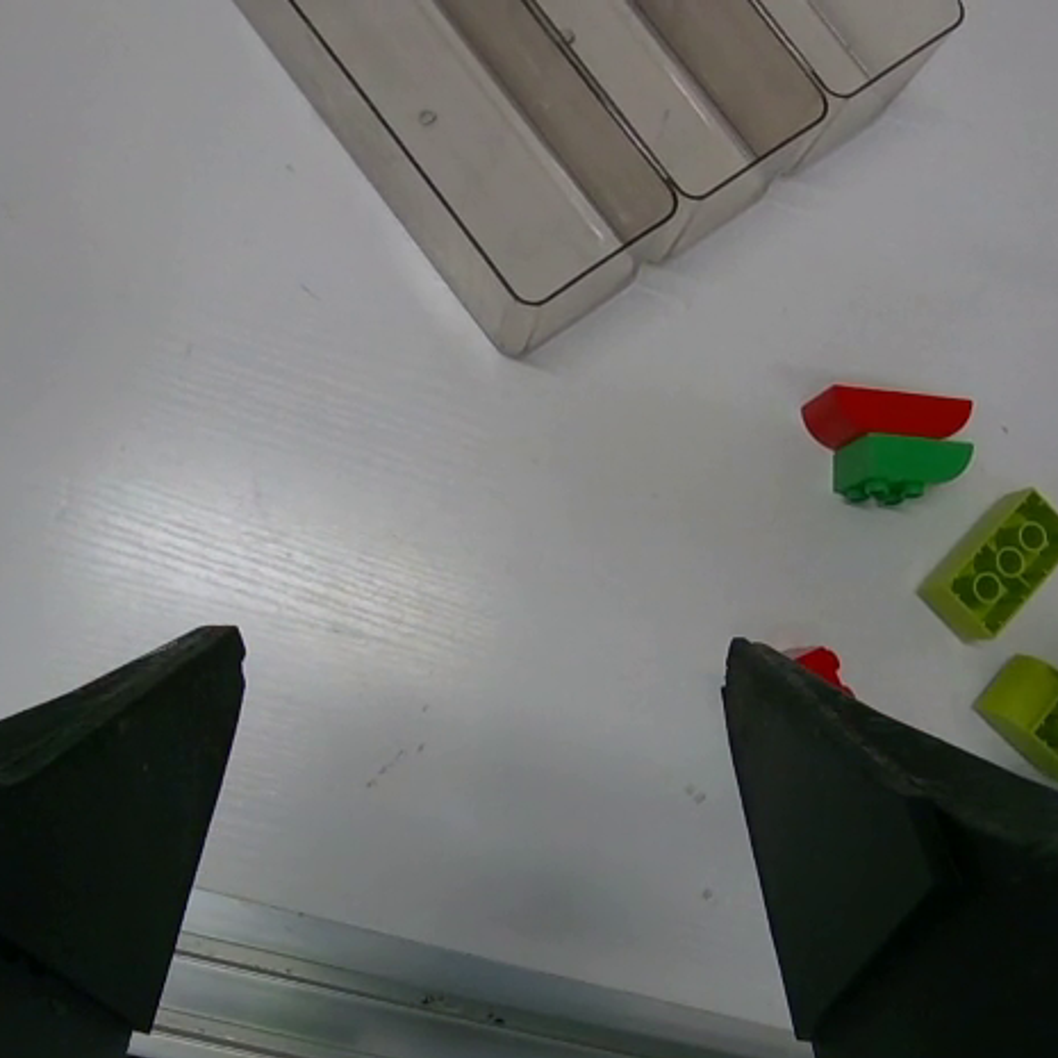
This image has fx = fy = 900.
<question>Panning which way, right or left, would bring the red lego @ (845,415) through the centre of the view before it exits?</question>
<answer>right</answer>
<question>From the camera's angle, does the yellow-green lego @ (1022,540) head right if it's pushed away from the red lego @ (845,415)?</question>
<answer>yes</answer>
